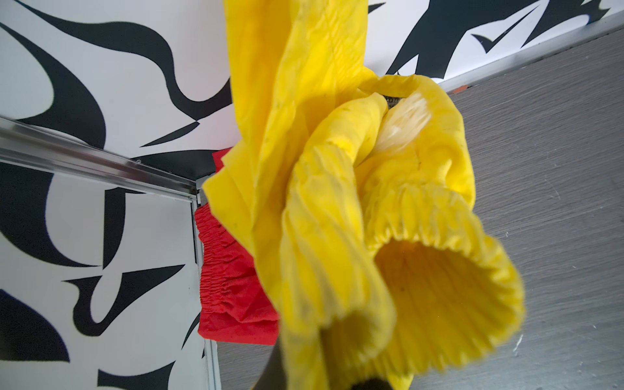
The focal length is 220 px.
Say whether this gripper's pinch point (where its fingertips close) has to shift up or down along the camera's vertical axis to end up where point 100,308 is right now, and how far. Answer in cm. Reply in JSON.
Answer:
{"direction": "down", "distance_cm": 9.9}

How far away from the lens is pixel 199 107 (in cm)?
30.3

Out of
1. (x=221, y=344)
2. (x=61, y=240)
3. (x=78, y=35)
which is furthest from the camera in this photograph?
(x=221, y=344)

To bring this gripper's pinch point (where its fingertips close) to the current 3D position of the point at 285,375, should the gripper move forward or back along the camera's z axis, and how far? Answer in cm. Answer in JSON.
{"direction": "back", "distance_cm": 3.8}

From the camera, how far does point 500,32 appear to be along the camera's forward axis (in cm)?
31.9

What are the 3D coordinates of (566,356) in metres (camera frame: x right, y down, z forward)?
(0.295, 0.188, 0.259)

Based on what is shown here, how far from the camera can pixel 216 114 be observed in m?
0.324

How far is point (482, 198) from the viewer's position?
1.031ft

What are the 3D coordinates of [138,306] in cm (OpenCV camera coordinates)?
(-27.7, 17.1, 33.5)

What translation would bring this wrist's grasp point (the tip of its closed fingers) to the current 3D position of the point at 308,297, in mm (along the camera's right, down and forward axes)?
(-2, -22, -33)

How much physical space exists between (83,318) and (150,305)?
0.085 metres

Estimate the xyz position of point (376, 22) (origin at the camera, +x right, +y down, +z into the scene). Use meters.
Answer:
(0.069, -0.184, 0.260)

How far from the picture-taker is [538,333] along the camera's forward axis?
269 mm

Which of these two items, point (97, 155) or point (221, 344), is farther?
point (221, 344)

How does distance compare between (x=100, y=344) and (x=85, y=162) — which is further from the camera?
(x=85, y=162)

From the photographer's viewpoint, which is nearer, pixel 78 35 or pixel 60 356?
pixel 78 35

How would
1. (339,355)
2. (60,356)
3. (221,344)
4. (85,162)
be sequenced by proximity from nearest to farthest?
(339,355) → (60,356) → (85,162) → (221,344)

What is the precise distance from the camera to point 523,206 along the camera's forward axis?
0.301m

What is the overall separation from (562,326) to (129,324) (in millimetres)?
574

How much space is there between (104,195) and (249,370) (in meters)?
0.338

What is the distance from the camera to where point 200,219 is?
35.2 cm

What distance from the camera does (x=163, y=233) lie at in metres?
0.411

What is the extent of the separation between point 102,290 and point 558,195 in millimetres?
631

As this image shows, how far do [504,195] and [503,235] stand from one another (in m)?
0.053

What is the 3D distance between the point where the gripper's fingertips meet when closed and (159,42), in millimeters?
275

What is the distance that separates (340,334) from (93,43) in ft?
1.011

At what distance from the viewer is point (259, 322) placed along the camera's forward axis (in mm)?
316
